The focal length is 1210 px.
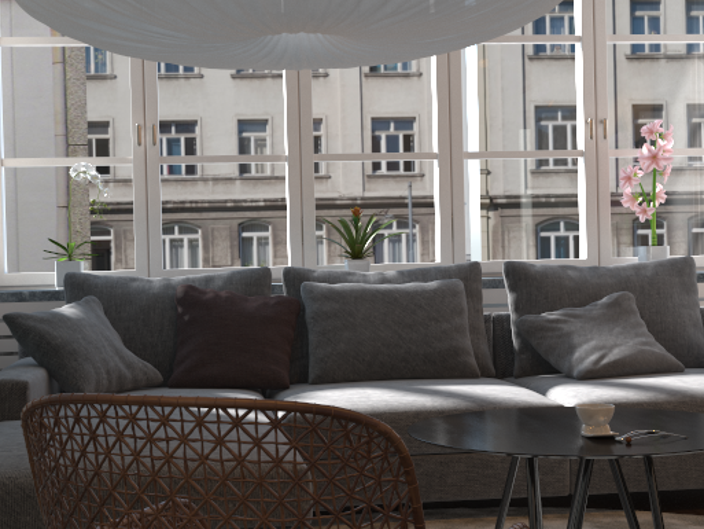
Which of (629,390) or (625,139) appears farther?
(625,139)

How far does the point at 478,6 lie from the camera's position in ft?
9.29

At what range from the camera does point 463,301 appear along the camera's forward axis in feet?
15.7

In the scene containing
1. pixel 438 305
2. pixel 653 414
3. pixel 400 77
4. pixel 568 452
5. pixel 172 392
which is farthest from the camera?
pixel 400 77

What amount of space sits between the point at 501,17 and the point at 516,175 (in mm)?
53075

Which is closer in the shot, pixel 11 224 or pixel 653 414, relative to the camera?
pixel 653 414

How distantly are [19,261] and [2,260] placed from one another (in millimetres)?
57841

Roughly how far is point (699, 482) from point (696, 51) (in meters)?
52.1

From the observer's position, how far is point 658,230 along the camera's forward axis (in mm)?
53544

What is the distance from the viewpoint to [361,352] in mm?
4605

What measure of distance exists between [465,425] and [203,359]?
1649 mm

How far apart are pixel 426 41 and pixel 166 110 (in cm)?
5953

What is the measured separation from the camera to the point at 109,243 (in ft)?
202

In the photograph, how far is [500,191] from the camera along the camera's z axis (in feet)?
183

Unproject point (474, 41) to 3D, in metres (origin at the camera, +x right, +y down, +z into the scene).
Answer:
(0.32, -0.59, 3.23)

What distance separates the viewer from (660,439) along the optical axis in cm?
281

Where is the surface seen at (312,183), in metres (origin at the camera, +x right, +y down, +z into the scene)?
(-0.18, -0.36, 5.47)

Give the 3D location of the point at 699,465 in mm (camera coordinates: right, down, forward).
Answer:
(1172, 677, 4115)

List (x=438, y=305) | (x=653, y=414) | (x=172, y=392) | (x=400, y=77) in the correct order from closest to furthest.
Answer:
(x=653, y=414), (x=172, y=392), (x=438, y=305), (x=400, y=77)

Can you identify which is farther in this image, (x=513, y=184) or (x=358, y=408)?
(x=513, y=184)

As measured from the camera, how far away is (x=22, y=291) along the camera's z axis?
16.4 ft

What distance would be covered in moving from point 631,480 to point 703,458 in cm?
26

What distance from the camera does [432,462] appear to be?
13.1ft
